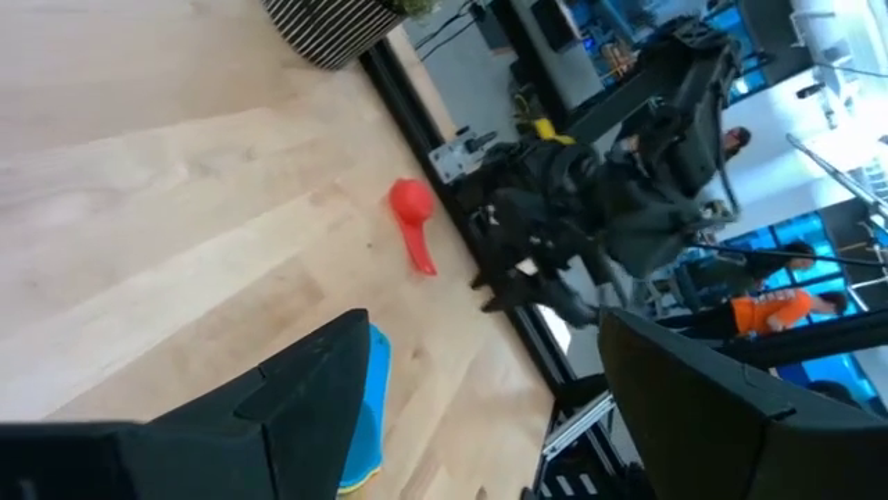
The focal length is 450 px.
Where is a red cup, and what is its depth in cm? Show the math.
Location: (412, 224)
Endpoints: (409, 178), (412, 268)
Size in pixels = √((412 - 409)² + (268 - 178)²) = 90 px
Real size ≈ 11.4 cm
Distance from the camera = focal length × real size / size in pixels = 450 × 11.4 / 90 = 57.0 cm
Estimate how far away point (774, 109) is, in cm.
438.4
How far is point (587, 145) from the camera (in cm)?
55.0
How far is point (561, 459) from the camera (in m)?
0.766
